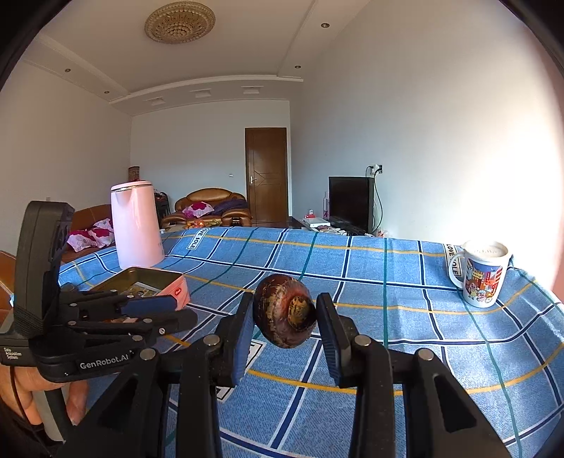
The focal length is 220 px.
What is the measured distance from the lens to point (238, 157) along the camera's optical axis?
162.51 inches

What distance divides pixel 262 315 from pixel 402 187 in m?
1.569

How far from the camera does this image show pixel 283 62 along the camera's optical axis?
8.010 feet

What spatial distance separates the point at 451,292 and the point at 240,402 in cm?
37.5

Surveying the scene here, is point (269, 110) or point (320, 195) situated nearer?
point (320, 195)

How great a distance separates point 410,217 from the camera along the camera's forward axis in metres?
1.305

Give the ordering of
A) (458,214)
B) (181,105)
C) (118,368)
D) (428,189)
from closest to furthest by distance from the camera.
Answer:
(118,368) → (458,214) → (428,189) → (181,105)

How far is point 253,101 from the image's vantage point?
3850 mm

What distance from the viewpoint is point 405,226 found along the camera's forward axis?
136.4 cm

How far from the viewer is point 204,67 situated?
2.389m

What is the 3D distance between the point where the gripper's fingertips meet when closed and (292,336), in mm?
26

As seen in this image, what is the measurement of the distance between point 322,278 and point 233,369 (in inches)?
13.23

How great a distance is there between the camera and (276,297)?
0.345ft

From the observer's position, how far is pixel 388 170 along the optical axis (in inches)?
57.76

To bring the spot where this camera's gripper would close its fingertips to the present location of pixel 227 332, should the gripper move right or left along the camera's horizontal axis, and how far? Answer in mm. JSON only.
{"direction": "left", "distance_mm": 25}

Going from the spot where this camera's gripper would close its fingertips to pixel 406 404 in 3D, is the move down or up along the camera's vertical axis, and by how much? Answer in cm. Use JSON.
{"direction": "down", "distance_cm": 2.3}

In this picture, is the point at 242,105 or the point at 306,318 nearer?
the point at 306,318

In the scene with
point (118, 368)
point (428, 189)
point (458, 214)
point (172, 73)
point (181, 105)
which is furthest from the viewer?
point (181, 105)

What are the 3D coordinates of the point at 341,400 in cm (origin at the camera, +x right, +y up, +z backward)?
(5.1, -14.1, -15.1)

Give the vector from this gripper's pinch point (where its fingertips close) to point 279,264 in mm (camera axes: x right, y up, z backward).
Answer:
(-13, -7, -309)

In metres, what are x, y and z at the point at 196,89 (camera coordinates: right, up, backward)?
(-1.608, 2.804, -2.997)

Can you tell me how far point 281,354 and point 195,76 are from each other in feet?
13.471

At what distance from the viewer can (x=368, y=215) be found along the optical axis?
1.547 metres

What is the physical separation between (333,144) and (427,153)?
149.9cm

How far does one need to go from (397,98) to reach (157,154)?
14.241 feet

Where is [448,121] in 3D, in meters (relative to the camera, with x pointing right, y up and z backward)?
(0.916, 0.677, -0.805)
